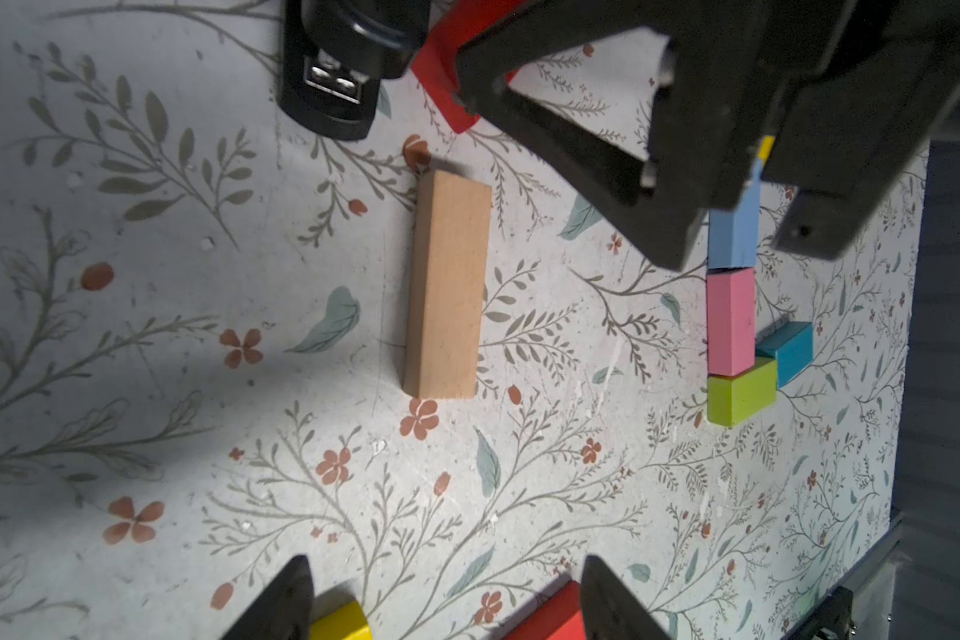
**Depth to the plain wood block, please. I need it in centimeters. Round it. Don't use digits.**
Fourteen centimetres

**Give me the width of the plain wood block, please. I need it in centimeters. Round it. Don't use digits.**
Three centimetres

